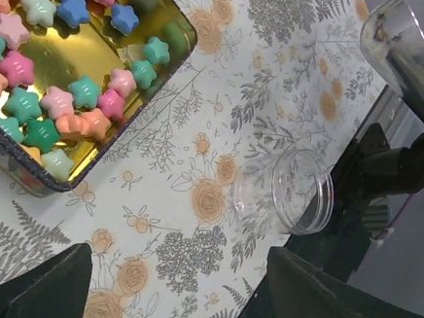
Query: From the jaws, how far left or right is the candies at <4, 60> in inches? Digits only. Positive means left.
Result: 4.5
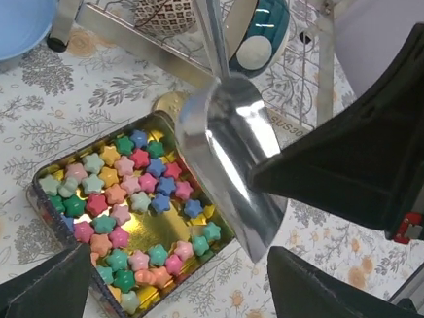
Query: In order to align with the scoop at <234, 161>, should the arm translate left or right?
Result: right
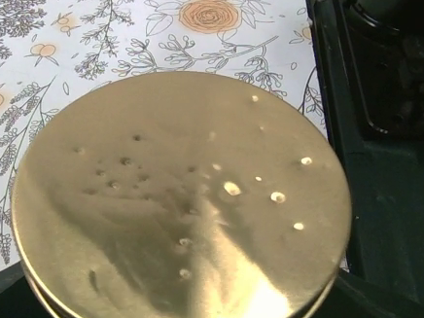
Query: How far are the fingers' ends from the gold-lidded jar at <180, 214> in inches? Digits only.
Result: 2.5
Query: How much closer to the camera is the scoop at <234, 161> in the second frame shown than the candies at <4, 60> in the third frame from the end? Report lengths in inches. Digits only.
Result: 1.6
